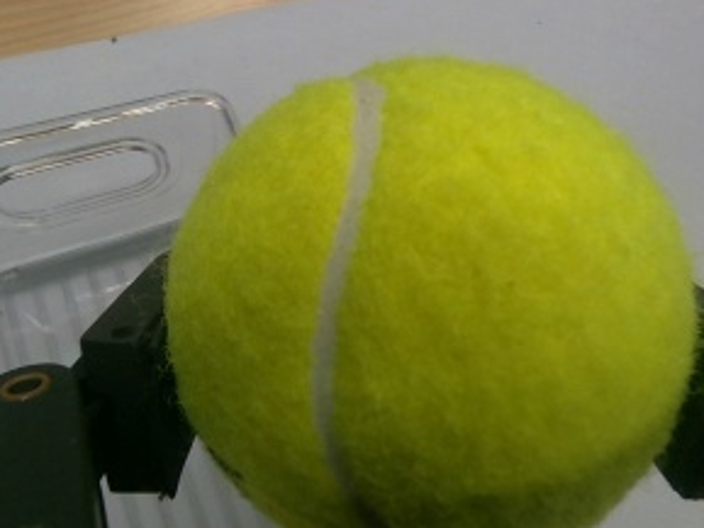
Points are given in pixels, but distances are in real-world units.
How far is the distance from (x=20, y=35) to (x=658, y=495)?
1.184 feet

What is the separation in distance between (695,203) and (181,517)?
287 millimetres

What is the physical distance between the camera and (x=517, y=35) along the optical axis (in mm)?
305

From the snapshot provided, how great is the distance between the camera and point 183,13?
11.04 inches

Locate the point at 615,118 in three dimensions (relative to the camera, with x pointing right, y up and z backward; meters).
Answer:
(0.145, 0.081, -0.293)

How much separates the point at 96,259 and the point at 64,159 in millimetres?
66

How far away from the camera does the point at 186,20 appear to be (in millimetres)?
279

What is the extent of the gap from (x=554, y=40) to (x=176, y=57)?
0.695 ft

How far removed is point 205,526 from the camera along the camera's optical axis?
0.613 feet

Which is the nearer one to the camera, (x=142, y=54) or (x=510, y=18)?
(x=142, y=54)

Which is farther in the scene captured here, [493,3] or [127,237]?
[493,3]

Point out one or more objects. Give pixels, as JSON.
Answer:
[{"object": "ball", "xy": [429, 298]}]

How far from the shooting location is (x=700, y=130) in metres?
0.302

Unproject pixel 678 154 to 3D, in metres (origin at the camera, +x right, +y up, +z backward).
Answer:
(0.179, 0.060, -0.291)

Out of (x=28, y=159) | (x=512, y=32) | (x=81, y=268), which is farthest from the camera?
(x=512, y=32)

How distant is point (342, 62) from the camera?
27.6 centimetres

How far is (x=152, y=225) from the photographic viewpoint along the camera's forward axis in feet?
0.742

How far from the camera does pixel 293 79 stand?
10.51 inches
